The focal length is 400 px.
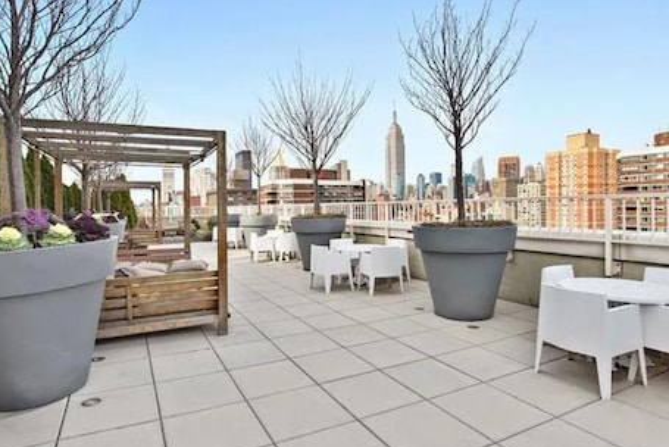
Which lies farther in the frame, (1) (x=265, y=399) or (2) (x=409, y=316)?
(2) (x=409, y=316)

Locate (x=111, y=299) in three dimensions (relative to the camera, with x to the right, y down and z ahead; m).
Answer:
(-1.97, 0.67, 3.44)

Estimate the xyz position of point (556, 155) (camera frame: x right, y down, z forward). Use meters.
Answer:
(3.97, -1.23, 7.32)

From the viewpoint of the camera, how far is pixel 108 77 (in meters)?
7.43

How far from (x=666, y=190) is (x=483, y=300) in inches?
75.2

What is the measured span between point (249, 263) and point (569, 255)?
585 centimetres

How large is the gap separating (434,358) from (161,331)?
2.55 m

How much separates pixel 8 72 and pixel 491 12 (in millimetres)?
4520

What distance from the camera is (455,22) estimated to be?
14.6ft

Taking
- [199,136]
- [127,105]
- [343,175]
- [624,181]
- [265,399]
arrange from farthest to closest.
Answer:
[343,175], [127,105], [624,181], [199,136], [265,399]

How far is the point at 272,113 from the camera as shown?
8408 mm

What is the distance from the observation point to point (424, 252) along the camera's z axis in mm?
4170

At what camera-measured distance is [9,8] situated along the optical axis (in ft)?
8.54

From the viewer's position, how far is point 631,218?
13.3 ft

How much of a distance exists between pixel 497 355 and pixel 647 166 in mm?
3523

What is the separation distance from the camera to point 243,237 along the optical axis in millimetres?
11573

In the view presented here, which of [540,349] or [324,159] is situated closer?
[540,349]

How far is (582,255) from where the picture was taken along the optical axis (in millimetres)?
4178

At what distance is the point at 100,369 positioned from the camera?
9.45ft

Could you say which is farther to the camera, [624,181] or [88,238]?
[624,181]

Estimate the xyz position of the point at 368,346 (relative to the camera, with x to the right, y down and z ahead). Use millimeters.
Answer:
(279, 1030, 3385)

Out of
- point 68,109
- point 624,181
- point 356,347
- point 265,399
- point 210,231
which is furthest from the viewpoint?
point 210,231

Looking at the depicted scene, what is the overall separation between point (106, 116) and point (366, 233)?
5.68 meters
